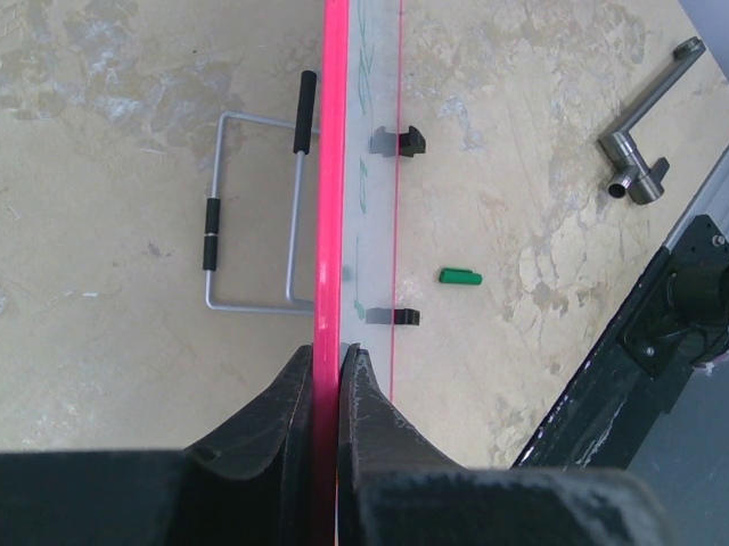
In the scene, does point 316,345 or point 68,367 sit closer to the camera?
point 316,345

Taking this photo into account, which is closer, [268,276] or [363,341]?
[363,341]

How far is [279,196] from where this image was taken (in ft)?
1.297

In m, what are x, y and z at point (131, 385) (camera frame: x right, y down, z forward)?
(-0.168, 0.081, 0.348)

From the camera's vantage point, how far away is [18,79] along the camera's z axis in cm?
33.0

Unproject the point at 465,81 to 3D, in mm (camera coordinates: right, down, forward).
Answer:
(96, -184, 469)

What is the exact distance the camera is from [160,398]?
354 millimetres

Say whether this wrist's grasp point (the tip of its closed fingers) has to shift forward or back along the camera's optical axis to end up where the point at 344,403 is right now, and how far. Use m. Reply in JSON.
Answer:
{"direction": "back", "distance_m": 0.049}

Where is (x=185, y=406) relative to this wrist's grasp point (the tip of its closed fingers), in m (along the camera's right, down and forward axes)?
(-0.124, 0.074, 0.213)

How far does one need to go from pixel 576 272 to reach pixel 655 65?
0.274 meters

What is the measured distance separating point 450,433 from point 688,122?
0.473 meters

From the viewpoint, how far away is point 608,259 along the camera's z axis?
529 mm

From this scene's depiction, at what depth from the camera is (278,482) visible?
0.062 metres

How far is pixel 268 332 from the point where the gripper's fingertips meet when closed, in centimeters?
24.9

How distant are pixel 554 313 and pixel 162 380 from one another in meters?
0.372

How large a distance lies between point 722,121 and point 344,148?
0.688 metres

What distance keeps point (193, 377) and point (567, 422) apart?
36.5 centimetres

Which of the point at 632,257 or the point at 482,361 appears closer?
the point at 482,361

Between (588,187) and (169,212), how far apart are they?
16.50 inches

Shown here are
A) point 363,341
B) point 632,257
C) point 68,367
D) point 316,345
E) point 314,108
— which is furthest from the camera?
point 632,257

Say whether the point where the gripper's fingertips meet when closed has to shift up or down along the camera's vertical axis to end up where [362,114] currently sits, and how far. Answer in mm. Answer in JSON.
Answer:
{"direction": "up", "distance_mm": 74}

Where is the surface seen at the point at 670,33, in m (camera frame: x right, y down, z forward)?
(0.363, -0.285, 0.582)

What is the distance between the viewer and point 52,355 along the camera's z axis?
0.330 m

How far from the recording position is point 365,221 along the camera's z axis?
0.159 meters

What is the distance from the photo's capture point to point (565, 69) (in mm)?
518

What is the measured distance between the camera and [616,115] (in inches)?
21.37

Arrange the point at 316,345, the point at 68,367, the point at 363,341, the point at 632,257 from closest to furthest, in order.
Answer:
the point at 316,345, the point at 363,341, the point at 68,367, the point at 632,257
